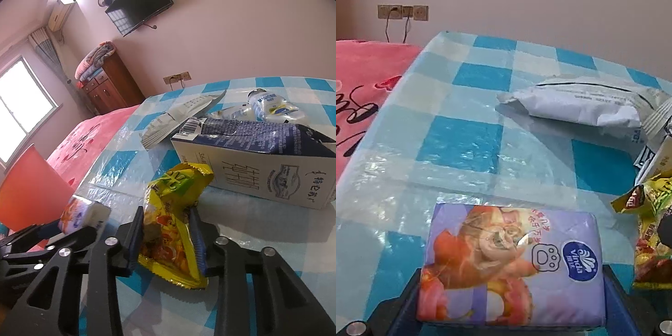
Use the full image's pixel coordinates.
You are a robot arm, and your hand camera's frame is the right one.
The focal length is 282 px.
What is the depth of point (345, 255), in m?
0.13
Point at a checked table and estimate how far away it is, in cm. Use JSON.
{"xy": [471, 156], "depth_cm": 19.2}
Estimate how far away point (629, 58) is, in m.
1.20
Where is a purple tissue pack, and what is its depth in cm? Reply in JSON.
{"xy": [513, 262], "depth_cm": 10.4}
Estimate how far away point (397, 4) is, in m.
1.20
